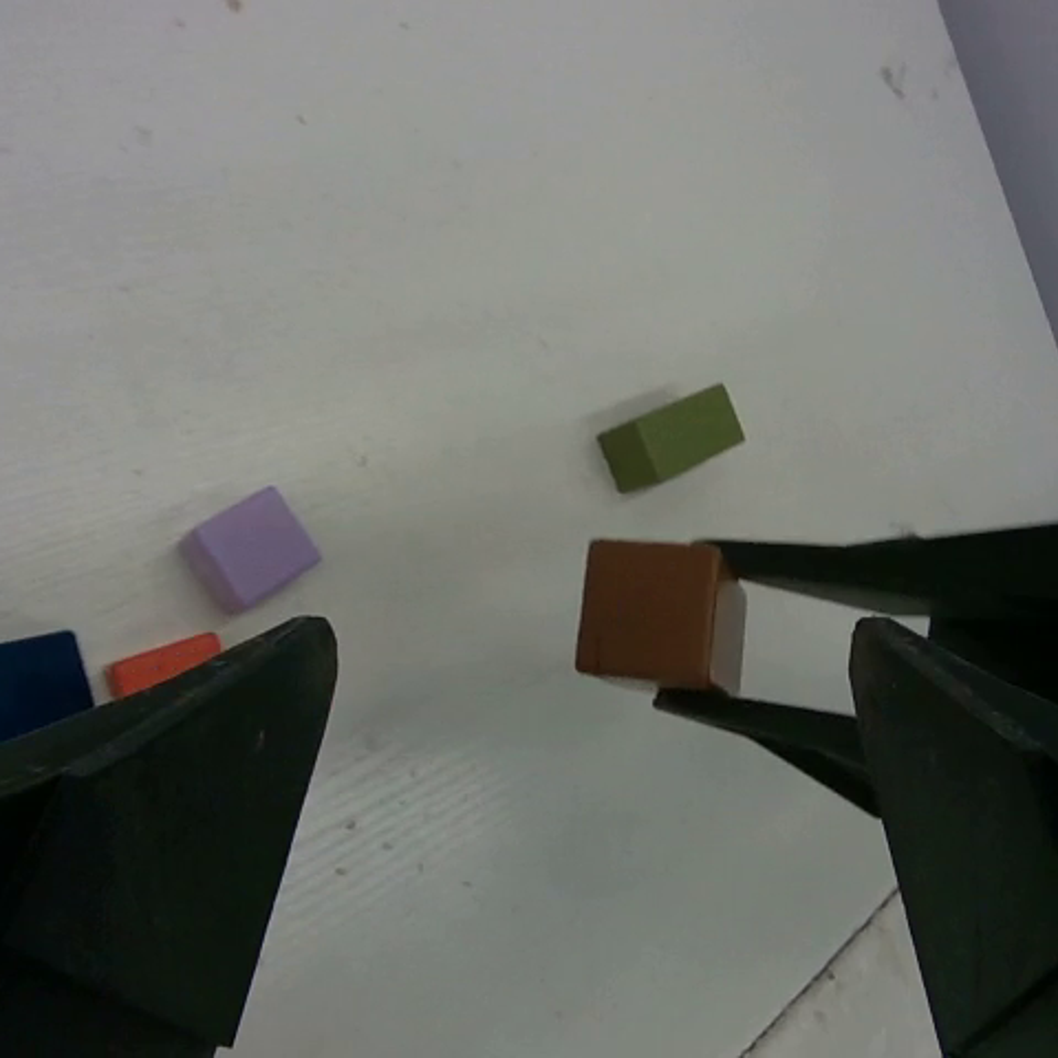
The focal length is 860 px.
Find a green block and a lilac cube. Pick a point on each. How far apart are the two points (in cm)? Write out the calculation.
Green block: pixel (673, 439), depth ≈ 39.3 cm
Lilac cube: pixel (252, 549), depth ≈ 27.4 cm
Difference across the image ≈ 14.8 cm
Depth difference = 39.3 − 27.4 = 11.9 cm
Distance = √(difference across the image² + depth difference²) = √(14.8² + 11.9²) = 19.0 cm
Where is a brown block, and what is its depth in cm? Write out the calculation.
Location: (664, 605)
Opposite edges: (656, 684), (669, 546)
Span in pixels = √((669 − 656)² + (684 − 546)²) = 139 px
True span ≈ 3.4 cm
Distance from the camera = focal length × true span ÷ span in pixels = 860 × 3.4 ÷ 139 = 21.0 cm
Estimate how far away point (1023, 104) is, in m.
0.649
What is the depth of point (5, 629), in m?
0.255
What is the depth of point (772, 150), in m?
0.509
